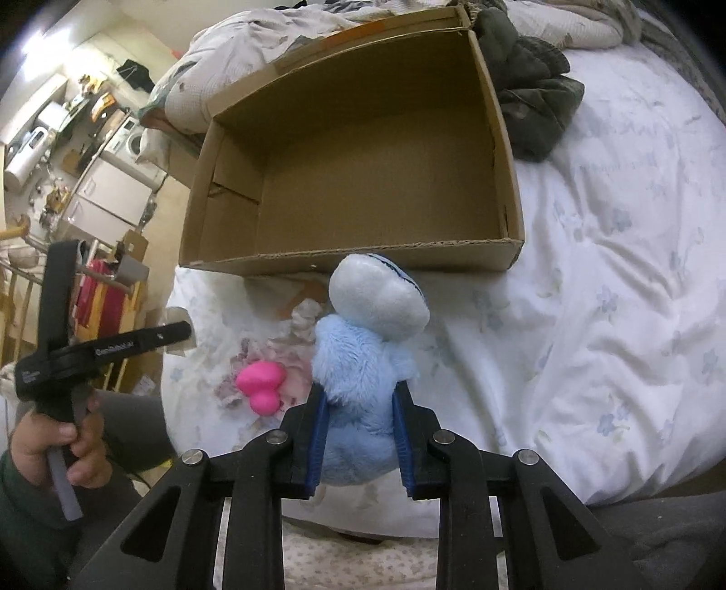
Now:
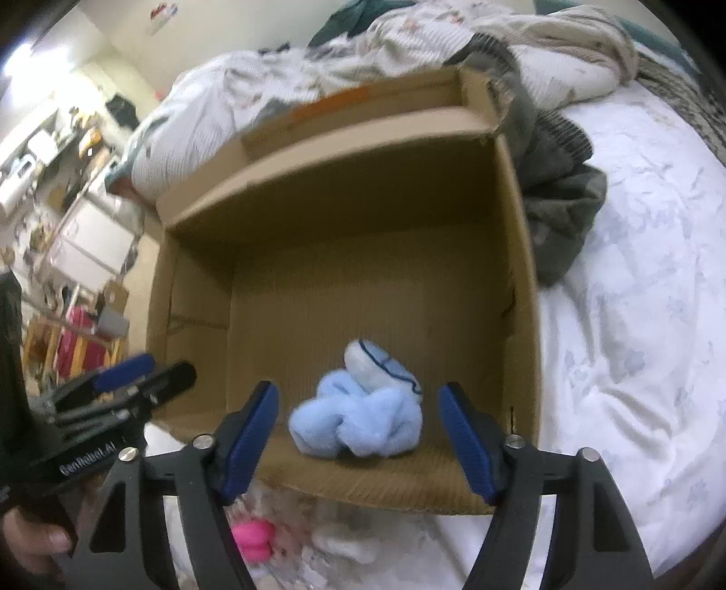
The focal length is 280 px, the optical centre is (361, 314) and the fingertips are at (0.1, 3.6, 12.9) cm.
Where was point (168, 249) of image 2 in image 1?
[213, 135]
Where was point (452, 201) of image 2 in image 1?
[447, 84]
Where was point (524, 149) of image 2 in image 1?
[505, 56]
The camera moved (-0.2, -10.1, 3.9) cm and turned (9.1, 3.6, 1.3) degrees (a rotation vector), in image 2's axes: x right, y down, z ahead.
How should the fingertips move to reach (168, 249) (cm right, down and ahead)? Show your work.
Same point in image 1: (213, 135)
Lens distortion: too large to triangulate
Depth ≈ 21.5 cm
Right of the camera ≈ -18.4 cm
Down from the camera ≈ -6.2 cm
From the fingertips = (right, down, depth) - fingertips = (-18.4, -6.2, 21.5) - (0.1, 3.6, 12.9) = (-18.5, -9.8, 8.6) cm
Would the fingertips close on that exact spot? no
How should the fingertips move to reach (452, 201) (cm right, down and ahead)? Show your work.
Same point in image 1: (447, 84)
Lens distortion: too large to triangulate
Depth ≈ 17.9 cm
Right of the camera ≈ 6.5 cm
Down from the camera ≈ -8.0 cm
From the fingertips = (right, down, depth) - fingertips = (6.5, -8.0, 17.9) - (0.1, 3.6, 12.9) = (6.4, -11.6, 5.0) cm
Would the fingertips close on that exact spot? no
